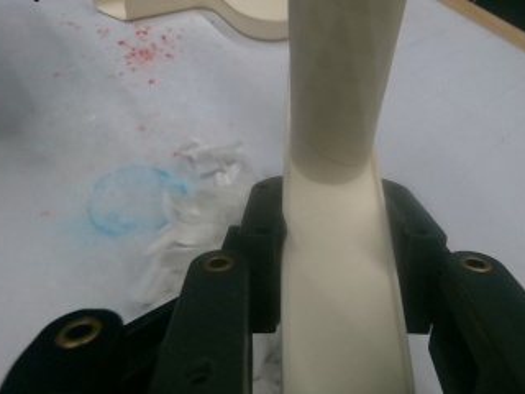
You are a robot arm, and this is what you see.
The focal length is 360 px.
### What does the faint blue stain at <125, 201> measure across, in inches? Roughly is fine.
2

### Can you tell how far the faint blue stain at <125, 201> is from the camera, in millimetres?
183

